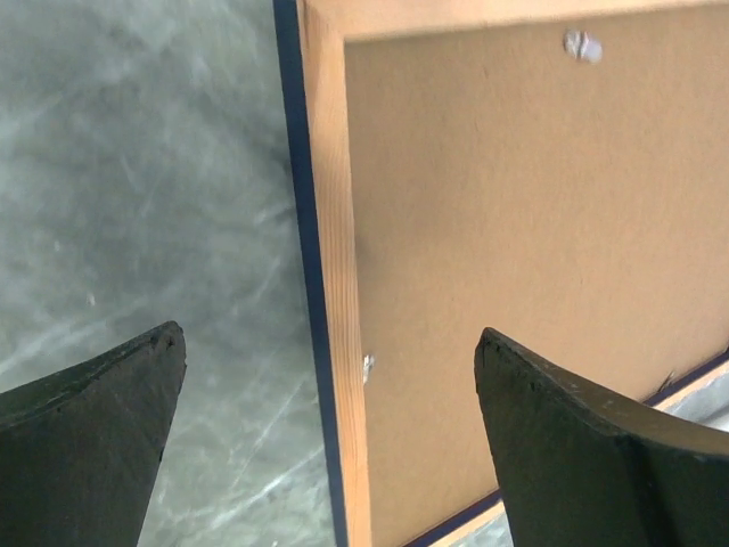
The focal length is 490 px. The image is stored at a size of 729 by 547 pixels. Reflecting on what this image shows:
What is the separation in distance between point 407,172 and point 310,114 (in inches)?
1.92

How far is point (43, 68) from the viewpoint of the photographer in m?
0.13

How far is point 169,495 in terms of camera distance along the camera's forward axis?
0.22 m

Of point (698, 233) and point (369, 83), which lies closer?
point (369, 83)

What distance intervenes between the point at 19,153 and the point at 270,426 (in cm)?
15.4

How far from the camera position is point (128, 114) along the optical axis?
149 mm

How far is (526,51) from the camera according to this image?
0.20 m

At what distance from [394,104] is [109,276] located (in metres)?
0.12

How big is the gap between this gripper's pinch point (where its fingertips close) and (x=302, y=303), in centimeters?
6.6

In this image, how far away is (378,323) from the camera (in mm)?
227

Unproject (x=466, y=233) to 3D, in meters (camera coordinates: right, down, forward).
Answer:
(0.047, -0.019, 0.230)

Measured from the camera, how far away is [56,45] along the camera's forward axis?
13.3cm

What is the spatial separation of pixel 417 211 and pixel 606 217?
0.14 metres

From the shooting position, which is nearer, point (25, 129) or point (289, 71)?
point (25, 129)

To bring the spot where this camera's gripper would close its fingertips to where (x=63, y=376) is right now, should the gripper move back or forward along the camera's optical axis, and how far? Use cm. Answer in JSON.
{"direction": "back", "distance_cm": 5.2}

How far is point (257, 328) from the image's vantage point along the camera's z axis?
0.21m

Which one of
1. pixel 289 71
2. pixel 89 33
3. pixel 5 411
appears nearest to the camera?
pixel 5 411

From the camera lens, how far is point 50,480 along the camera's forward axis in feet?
0.26

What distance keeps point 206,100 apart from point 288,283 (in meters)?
0.08

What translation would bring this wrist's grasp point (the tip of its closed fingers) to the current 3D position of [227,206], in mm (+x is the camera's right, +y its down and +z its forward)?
(-39, -43, 29)

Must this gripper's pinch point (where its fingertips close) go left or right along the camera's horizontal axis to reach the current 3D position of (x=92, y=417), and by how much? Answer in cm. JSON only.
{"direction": "left", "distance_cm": 4.2}

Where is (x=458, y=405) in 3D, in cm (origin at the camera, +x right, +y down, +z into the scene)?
(5.5, 7.7, 28.9)

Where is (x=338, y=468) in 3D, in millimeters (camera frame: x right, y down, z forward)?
(-13, 100, 251)

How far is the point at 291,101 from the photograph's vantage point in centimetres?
17.1

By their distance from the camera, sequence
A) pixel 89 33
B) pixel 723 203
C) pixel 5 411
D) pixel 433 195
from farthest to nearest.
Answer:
pixel 723 203 > pixel 433 195 > pixel 89 33 > pixel 5 411

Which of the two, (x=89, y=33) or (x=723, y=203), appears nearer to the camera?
(x=89, y=33)

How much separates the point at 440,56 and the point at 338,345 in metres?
0.12
